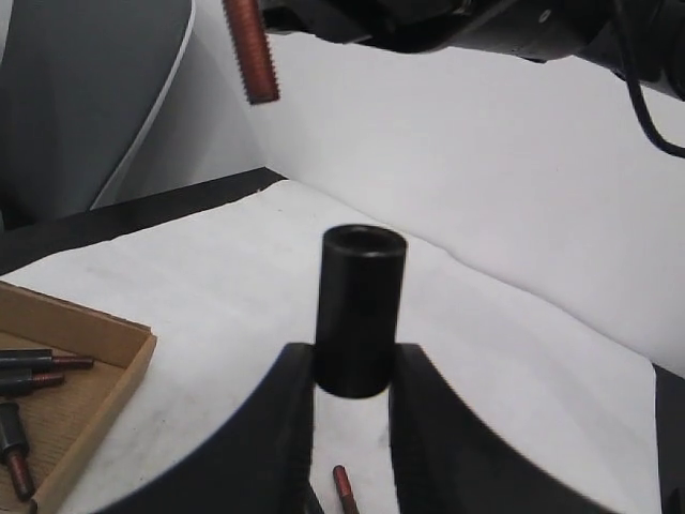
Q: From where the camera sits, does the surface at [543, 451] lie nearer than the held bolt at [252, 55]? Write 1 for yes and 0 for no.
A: 0
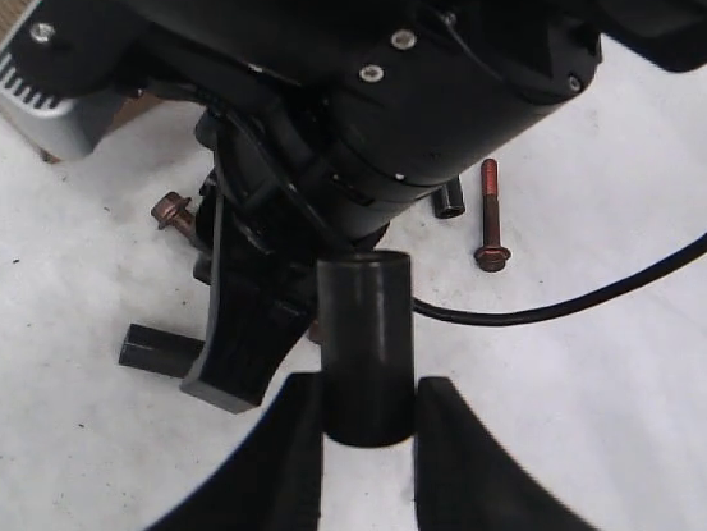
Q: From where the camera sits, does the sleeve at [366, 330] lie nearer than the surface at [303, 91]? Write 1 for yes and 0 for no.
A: 1
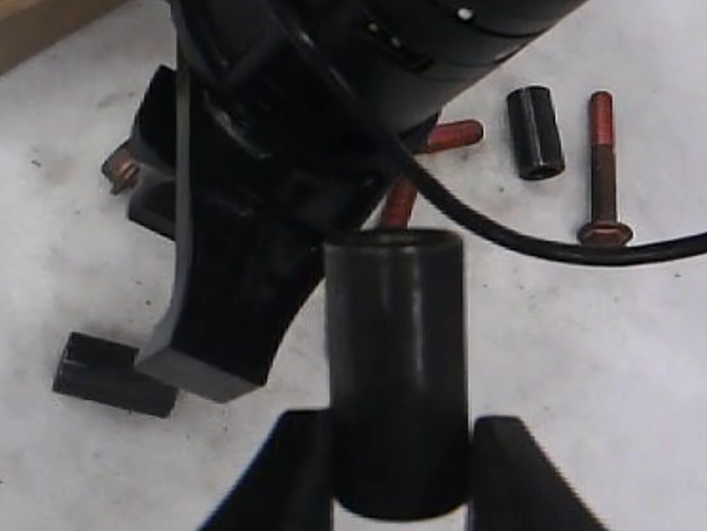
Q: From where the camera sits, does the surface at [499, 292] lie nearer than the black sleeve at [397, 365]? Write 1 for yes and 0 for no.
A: 0
